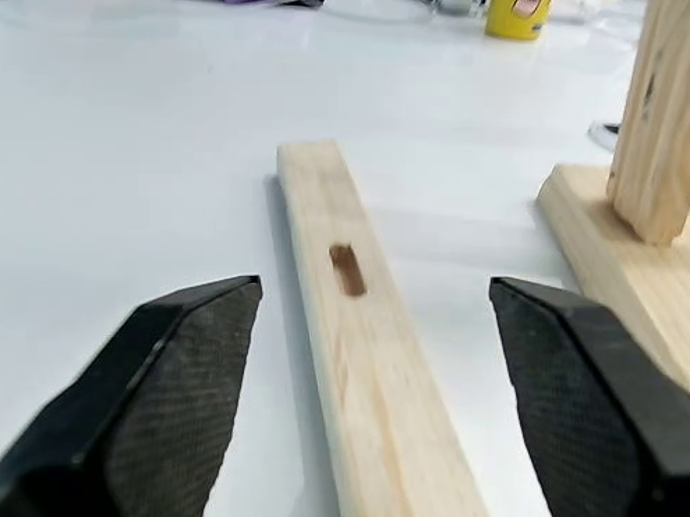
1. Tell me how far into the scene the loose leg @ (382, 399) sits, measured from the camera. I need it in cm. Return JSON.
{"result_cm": 12.7}
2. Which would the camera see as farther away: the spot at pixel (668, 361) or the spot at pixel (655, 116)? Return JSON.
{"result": "spot at pixel (655, 116)"}
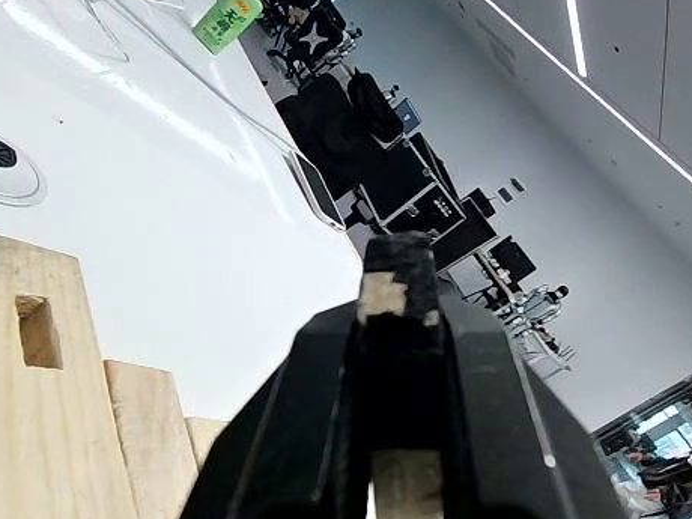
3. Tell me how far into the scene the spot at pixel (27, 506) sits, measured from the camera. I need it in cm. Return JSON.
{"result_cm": 15.9}
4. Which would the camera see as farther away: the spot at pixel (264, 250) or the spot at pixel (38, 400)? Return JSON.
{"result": "spot at pixel (264, 250)"}
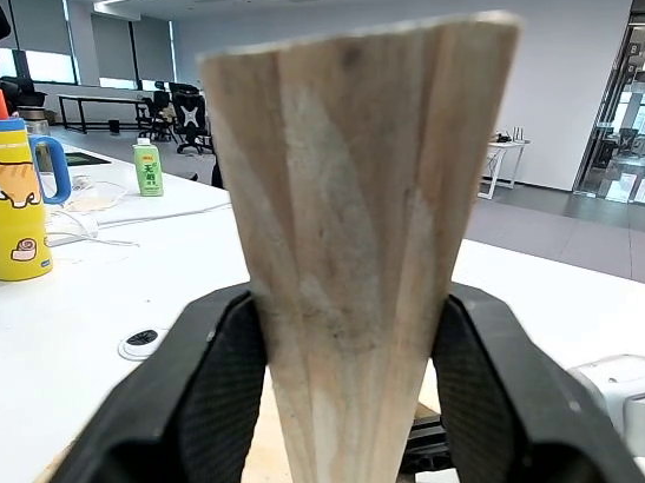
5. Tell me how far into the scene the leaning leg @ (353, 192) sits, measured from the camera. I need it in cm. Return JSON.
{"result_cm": 5.9}
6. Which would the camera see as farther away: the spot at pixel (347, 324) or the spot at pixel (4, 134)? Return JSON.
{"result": "spot at pixel (4, 134)"}
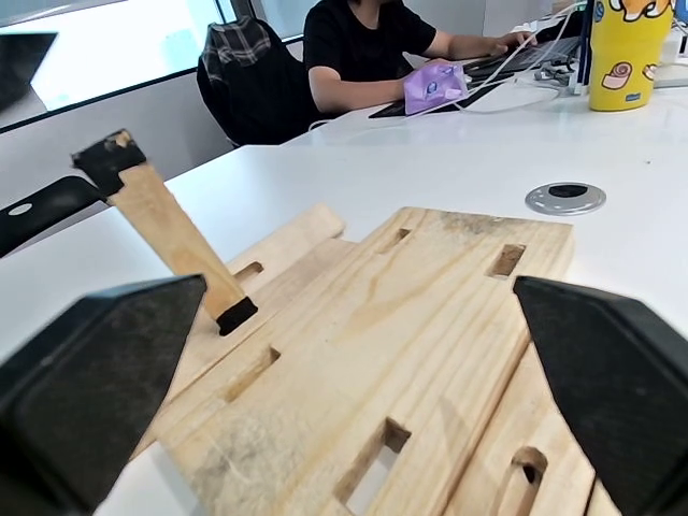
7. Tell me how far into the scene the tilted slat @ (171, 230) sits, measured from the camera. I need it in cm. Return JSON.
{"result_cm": 19.0}
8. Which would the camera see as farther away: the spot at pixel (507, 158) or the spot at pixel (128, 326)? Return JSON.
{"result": "spot at pixel (507, 158)"}
